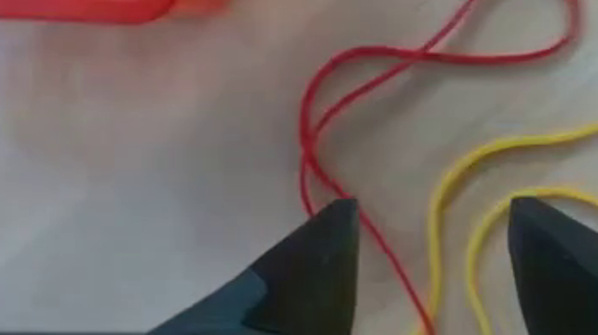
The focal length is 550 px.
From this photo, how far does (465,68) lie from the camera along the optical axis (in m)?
0.133

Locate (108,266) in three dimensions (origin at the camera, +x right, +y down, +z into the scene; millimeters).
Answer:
(-48, 25, 154)

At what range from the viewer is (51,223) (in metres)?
0.156

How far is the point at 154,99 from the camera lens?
14.9cm

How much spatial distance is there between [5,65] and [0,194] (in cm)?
3.4

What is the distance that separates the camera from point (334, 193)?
141mm

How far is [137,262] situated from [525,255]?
0.329ft

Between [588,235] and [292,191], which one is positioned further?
[292,191]

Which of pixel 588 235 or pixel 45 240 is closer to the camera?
pixel 588 235

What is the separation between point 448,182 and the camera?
135mm

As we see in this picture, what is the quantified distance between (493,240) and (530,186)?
0.054ft

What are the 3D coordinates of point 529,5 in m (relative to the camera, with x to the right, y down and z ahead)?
(0.058, -0.041, 0.130)

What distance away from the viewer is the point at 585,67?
0.128m

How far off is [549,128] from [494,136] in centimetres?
1.4

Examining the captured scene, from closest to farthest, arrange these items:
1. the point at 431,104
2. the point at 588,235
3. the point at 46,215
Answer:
1. the point at 588,235
2. the point at 431,104
3. the point at 46,215

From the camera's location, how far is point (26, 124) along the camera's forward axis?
15.6cm

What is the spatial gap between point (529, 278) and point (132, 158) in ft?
0.340

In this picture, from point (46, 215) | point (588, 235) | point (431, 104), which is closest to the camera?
point (588, 235)

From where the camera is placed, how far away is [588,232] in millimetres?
82

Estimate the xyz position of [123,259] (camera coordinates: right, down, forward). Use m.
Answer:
(-0.044, 0.023, 0.153)

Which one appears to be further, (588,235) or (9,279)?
(9,279)

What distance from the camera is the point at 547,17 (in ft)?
0.422
